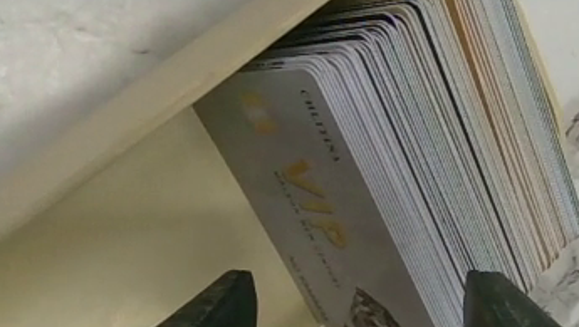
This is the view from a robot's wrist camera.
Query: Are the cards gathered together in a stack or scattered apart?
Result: The cards are gathered together in a tight stack.
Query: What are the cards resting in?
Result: The cards are resting in a cream-coloured container with a raised rim.
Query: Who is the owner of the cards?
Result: The photo cannot show that.
Query: Distance of pixel (74, 29) relative to the spot at (96, 275)?
Result: Roughly 0.060 m.
